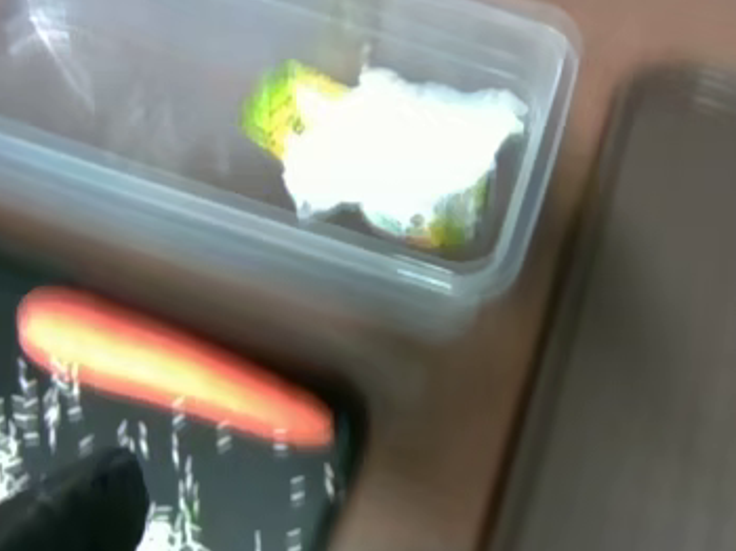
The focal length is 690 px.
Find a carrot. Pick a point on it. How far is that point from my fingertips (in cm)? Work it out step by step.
Where the fingertips would meet: at (463, 478), depth ≈ 9.5 cm
Carrot: at (89, 339), depth ≈ 28.2 cm
Forward = object depth − fingertip depth = 28.2 − 9.5 = 18.7 cm
Right of the fingertips ≈ -15.7 cm
Down from the fingertips ≈ 0.9 cm
Total distance = √(forward² + right² + down²) = √(18.7² + (-15.7)² + 0.9²) = 24.4 cm
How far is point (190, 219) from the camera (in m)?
0.254
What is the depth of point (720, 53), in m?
0.431
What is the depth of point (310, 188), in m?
0.313
